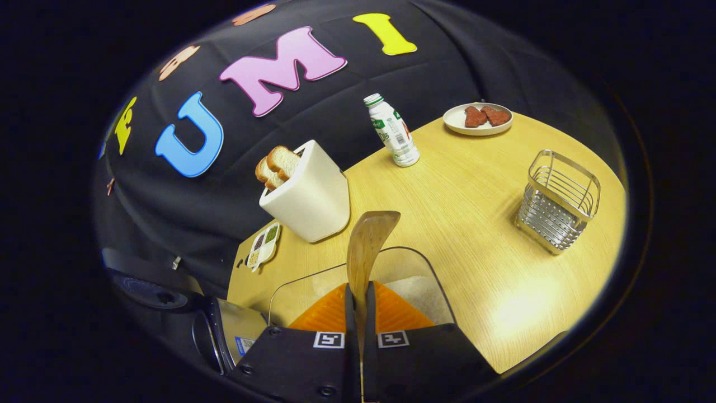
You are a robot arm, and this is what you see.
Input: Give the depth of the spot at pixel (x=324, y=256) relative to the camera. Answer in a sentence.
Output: The spot at pixel (x=324, y=256) appears at a camera distance of 35.2 cm.
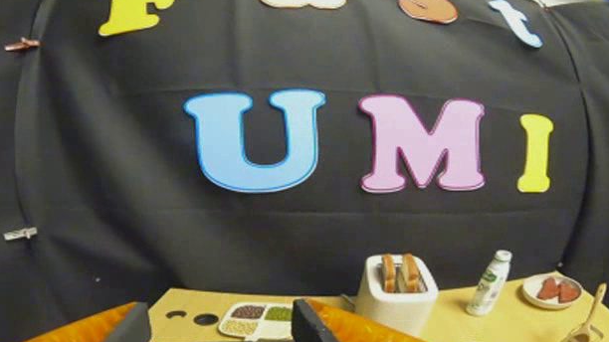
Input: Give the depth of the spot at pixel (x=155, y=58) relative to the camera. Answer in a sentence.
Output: The spot at pixel (x=155, y=58) appears at a camera distance of 68.5 cm.
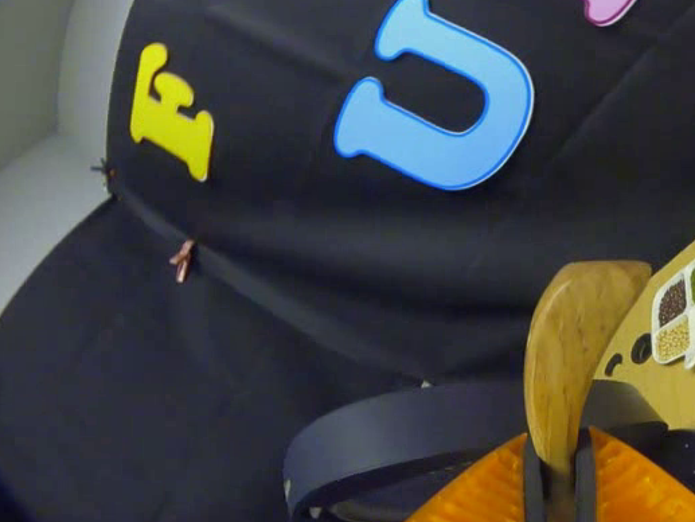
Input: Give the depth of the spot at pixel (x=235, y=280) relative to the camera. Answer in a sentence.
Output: The spot at pixel (x=235, y=280) appears at a camera distance of 104.8 cm.
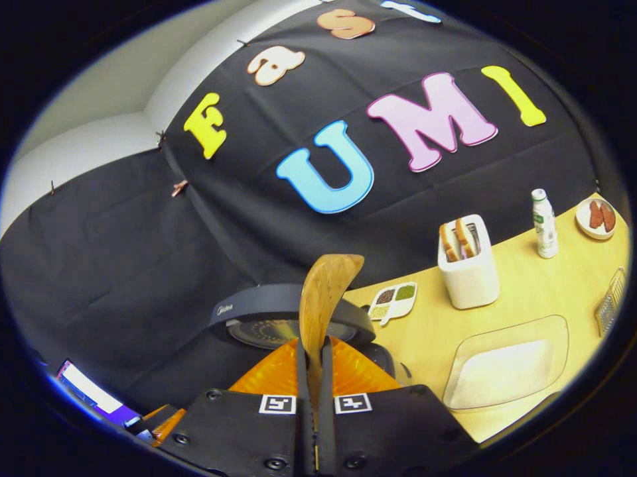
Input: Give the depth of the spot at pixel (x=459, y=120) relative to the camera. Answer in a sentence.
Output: The spot at pixel (x=459, y=120) appears at a camera distance of 45.8 cm.
